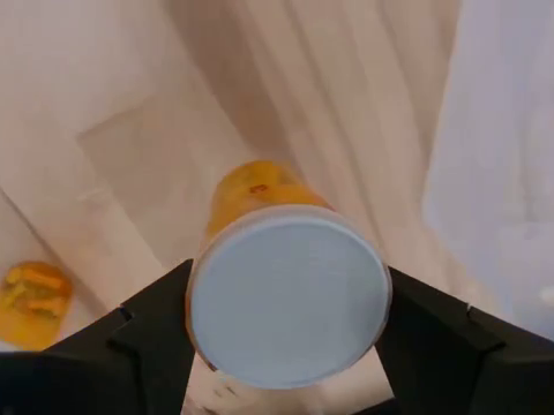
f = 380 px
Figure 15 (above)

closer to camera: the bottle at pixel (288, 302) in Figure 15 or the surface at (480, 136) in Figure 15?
the bottle at pixel (288, 302) in Figure 15
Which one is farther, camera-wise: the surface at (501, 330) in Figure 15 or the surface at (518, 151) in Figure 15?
Farther: the surface at (518, 151) in Figure 15
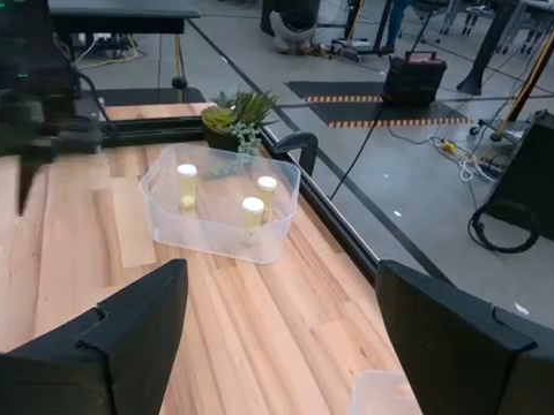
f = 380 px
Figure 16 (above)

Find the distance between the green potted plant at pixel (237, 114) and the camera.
It's about 657 millimetres away.
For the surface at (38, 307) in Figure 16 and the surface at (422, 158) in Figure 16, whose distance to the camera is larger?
It would be the surface at (422, 158) in Figure 16.
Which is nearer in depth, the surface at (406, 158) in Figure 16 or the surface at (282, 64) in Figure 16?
Pretty sure it's the surface at (406, 158) in Figure 16.
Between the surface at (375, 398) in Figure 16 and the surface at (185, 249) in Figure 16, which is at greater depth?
The surface at (185, 249) in Figure 16, by depth.
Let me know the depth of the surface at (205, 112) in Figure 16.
I'd estimate 667 millimetres.
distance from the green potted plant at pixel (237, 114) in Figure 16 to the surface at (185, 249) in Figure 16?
282 millimetres or so.
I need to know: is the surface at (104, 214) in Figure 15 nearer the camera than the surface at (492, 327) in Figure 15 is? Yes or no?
no
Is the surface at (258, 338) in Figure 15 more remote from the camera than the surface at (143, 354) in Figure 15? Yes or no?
yes
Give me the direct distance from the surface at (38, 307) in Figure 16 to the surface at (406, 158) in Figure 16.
It's about 2570 millimetres.
